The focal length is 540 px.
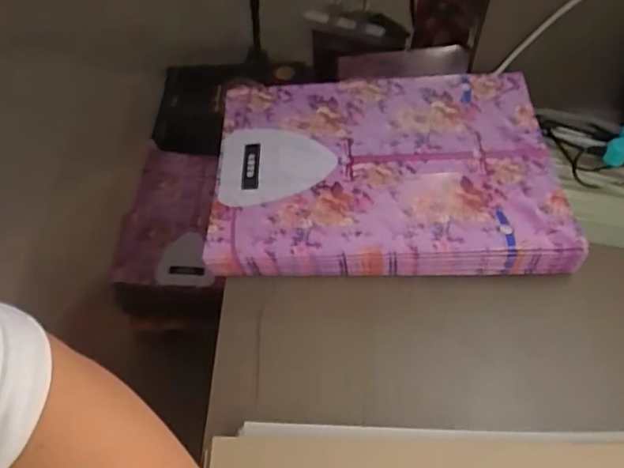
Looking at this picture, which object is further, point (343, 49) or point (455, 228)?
point (343, 49)

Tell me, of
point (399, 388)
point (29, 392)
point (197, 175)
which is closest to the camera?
point (29, 392)

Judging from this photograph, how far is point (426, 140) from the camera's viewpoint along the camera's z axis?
66.4 cm

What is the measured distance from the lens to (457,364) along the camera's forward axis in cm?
54.5

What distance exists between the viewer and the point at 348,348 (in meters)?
0.55

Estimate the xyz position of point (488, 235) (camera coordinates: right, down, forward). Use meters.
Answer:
(0.183, 0.001, 0.565)

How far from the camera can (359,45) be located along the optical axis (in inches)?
66.22

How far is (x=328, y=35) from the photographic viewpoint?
5.637ft

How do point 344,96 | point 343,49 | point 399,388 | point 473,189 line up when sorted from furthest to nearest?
point 343,49 → point 344,96 → point 473,189 → point 399,388

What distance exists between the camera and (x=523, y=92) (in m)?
0.70

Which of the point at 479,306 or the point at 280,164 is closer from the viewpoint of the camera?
the point at 479,306

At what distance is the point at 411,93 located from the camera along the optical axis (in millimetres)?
714

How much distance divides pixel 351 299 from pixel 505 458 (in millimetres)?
209

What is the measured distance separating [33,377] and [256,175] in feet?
1.46

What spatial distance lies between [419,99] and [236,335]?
38.6 cm

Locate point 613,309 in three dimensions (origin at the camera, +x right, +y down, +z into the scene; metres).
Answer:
(0.314, 0.079, 0.566)

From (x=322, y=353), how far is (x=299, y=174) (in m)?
0.22

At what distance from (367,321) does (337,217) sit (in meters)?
0.12

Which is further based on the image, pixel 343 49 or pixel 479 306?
pixel 343 49

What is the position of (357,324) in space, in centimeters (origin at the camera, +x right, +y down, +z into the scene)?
(4.7, 9.3, 55.8)

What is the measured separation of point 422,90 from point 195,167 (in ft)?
2.71

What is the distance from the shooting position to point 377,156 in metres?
0.65

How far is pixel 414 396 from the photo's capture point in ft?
1.76
